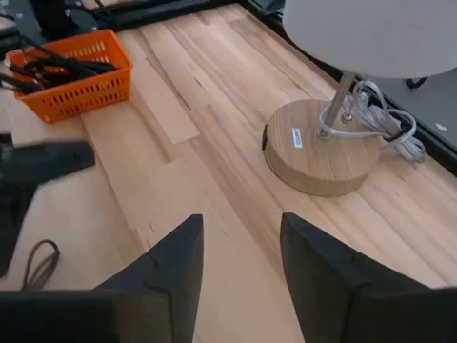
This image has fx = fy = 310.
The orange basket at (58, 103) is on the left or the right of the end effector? Left!
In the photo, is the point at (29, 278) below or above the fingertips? In the photo, the point at (29, 278) is below the fingertips.
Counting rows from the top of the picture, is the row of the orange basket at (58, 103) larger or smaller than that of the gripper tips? The row number is smaller for the orange basket at (58, 103).
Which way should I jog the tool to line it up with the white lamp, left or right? Should be right.
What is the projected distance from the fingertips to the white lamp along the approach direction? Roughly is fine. Something like 5 inches.
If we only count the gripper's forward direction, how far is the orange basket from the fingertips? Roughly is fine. Approx. 12 inches.
